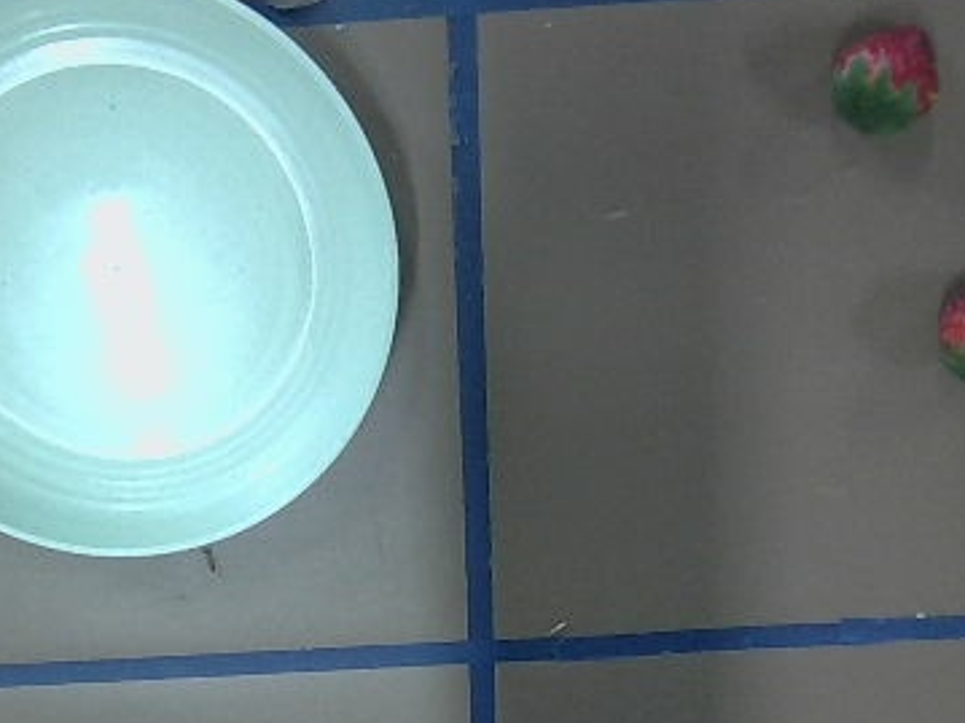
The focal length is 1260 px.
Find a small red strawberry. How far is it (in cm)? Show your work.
Location: (883, 73)
Opposite edges: (885, 30), (885, 133)
Size in pixels = 133 - 30 = 103 px
Real size: about 3.1 cm
Distance = focal length * real size / size in pixels = 1260 * 3.1 / 103 = 37.9 cm
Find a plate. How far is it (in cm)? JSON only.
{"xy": [106, 229], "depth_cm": 43.1}
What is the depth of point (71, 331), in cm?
44.2
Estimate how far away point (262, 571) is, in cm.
47.6
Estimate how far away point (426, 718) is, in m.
0.495
